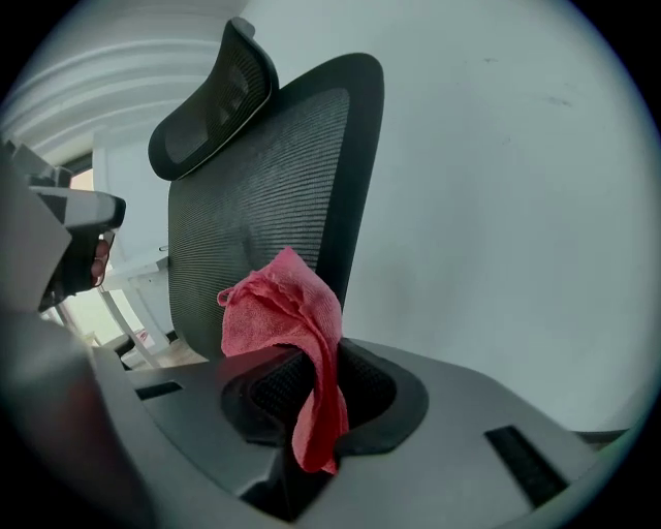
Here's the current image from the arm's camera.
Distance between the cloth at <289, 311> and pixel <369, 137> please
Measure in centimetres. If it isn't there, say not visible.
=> roughly 14.7 cm
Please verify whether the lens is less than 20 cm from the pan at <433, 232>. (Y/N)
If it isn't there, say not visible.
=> not visible
